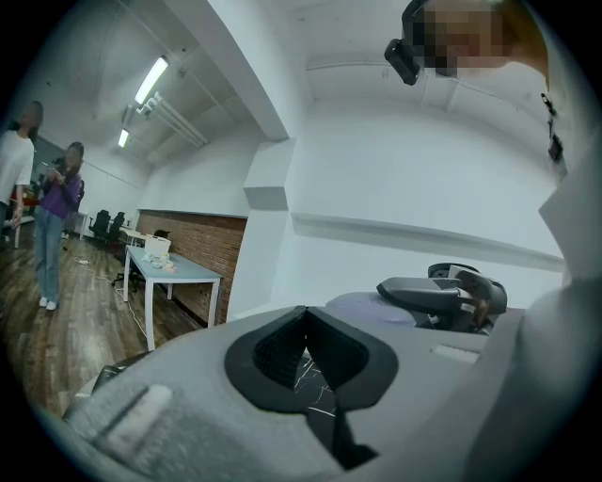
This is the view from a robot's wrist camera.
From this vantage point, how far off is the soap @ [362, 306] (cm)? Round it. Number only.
8

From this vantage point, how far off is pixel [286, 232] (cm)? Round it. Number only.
112

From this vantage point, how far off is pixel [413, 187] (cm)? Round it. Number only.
88

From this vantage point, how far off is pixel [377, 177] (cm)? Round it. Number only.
99

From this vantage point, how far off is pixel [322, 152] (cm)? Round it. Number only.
119

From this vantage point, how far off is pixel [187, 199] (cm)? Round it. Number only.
181

